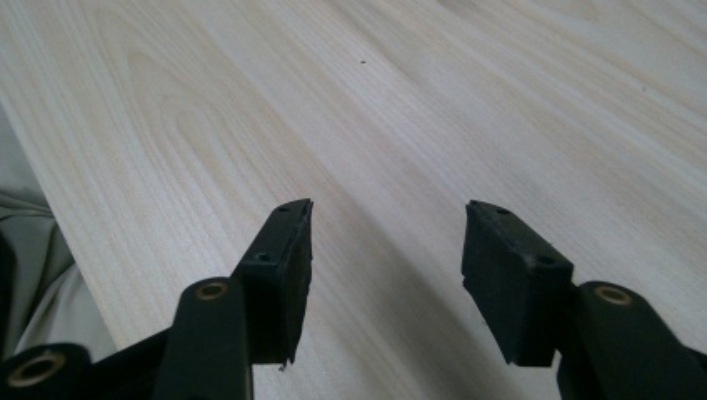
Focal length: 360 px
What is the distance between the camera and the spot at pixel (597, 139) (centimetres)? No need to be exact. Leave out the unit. 13
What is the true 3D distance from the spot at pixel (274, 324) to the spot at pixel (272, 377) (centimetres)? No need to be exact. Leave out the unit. 7
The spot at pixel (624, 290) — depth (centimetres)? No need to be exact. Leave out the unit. 7
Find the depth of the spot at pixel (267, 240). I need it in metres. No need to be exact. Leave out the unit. 0.08
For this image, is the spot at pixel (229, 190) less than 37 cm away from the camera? yep
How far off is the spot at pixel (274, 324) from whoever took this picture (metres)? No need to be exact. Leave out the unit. 0.07
